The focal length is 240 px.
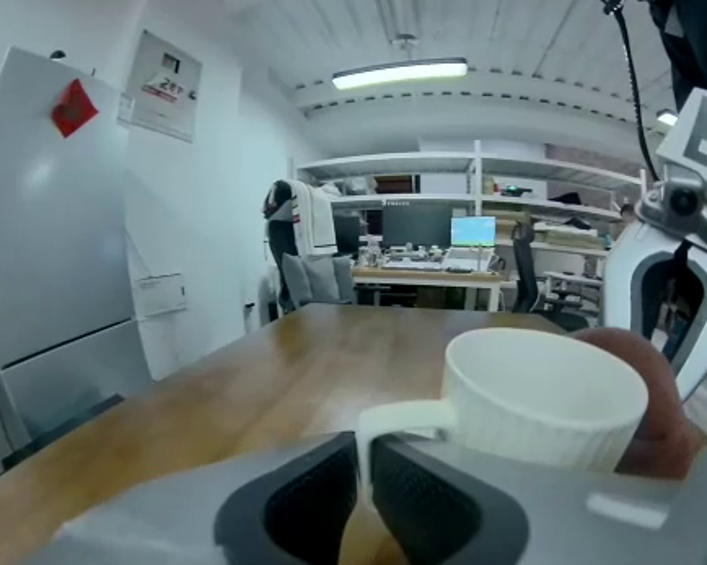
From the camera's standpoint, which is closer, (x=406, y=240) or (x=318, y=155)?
(x=406, y=240)

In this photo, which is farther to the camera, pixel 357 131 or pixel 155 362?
pixel 357 131

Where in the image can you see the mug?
(546,398)

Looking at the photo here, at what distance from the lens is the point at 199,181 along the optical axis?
1.337m

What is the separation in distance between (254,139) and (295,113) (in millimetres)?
964

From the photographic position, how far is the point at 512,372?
117 millimetres

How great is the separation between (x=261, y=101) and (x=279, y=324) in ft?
8.069

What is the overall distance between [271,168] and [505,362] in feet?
8.645

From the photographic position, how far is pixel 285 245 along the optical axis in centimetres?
125.2

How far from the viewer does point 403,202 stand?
2383 millimetres

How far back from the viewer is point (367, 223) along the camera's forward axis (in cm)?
434.6

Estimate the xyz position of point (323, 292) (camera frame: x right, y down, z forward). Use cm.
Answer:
(-16.0, 5.1, 129.5)

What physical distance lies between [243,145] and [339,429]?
7.558ft

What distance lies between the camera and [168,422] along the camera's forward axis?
172mm

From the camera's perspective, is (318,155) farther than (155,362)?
Yes

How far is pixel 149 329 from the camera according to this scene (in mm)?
1056

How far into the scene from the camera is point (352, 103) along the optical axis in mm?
2763

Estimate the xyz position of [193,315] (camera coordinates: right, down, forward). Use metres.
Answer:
(-0.992, 0.186, 1.354)
